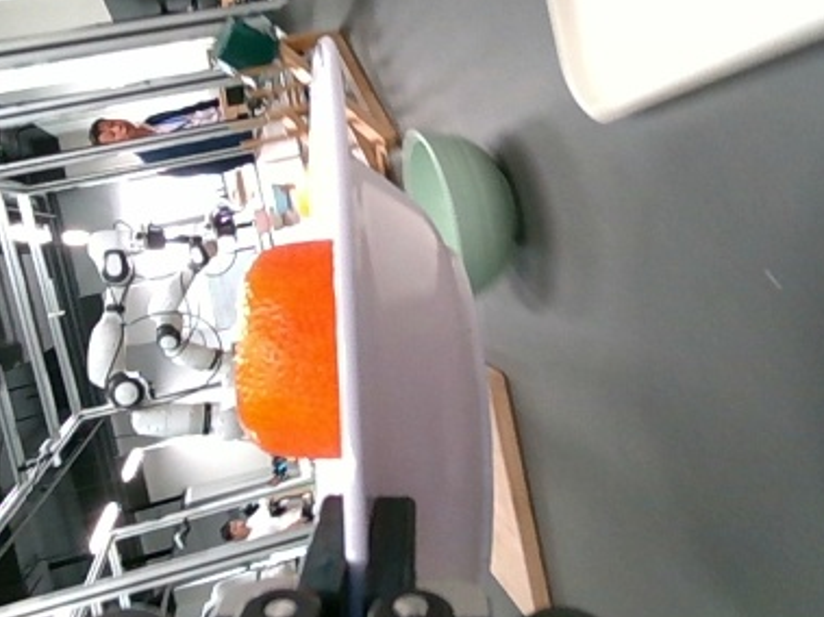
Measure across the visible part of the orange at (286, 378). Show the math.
Real size ≈ 5.3 cm
Opposite edges: (281, 247), (290, 457)
Apparent size = √((290 - 281)² + (457 - 247)²) = 210 px
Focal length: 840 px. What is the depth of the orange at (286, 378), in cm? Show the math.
Depth = focal length · real size / apparent size = 840 · 5.3 / 210 = 21.2 cm
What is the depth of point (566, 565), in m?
0.672
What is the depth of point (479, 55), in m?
0.614
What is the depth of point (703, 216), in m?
0.370
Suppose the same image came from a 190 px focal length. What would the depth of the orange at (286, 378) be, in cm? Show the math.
Depth = focal length · real size / apparent size = 190 · 5.3 / 210 = 4.8 cm
